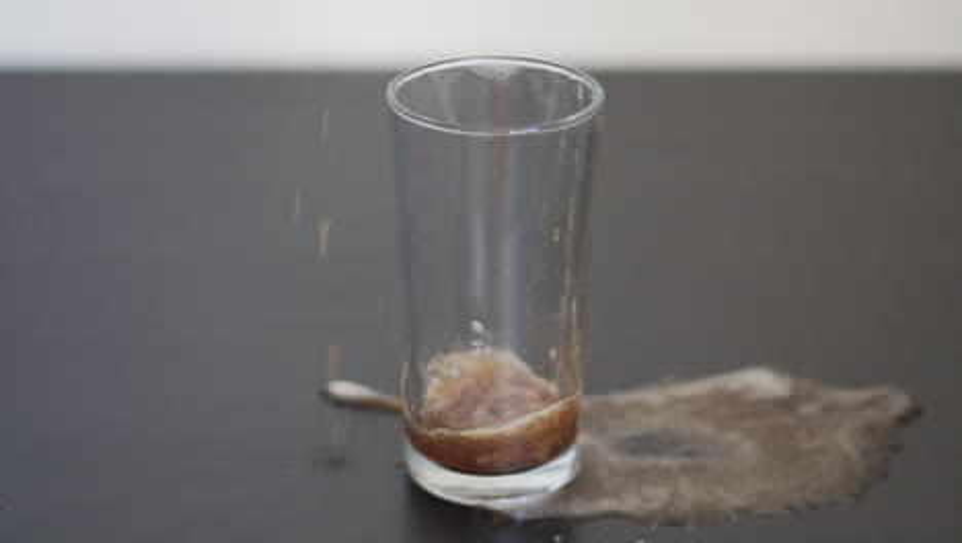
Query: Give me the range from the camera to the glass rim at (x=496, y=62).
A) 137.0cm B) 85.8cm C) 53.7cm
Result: B)
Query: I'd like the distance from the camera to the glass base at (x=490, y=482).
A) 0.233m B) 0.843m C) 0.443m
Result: B)
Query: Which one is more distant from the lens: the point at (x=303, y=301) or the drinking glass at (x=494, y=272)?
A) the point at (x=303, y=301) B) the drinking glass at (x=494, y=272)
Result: A)
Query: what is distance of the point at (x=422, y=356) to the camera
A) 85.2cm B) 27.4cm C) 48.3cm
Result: A)
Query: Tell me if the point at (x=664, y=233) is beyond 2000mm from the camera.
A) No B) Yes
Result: A)
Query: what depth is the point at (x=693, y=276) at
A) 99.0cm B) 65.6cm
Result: A)
